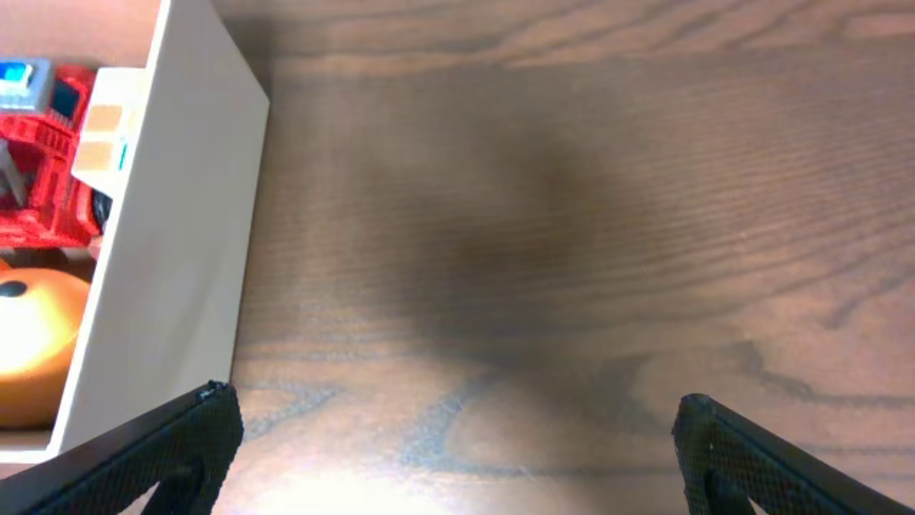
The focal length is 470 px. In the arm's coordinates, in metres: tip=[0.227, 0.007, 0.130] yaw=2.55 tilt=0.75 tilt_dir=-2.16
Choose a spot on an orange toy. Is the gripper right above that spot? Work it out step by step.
Orange toy: pixel (43, 293)
Going straight down, the gripper lands at: (454, 418)
Gap right in the image ≈ -0.162 m
Gap up in the image ≈ 0.044 m
Image right, in the arm's axes = (cos(yaw), sin(yaw)) = (cos(2.55), sin(2.55)) = (-0.830, 0.558)
Image up, in the arm's axes = (-sin(yaw), cos(yaw)) = (-0.558, -0.830)
Move = gap right · image right + gap up · image up = -0.162 · (-0.830, 0.558) + 0.044 · (-0.558, -0.830) = (0.110, -0.127) m
Target = tip + move = (0.227, 0.007) + (0.110, -0.127) = (0.337, -0.120) m
Distance to move = √(0.110² + (-0.127)²) = 0.168 m
Lined up (within 0.02 m)? 0.168 ≥ 0.02, so no
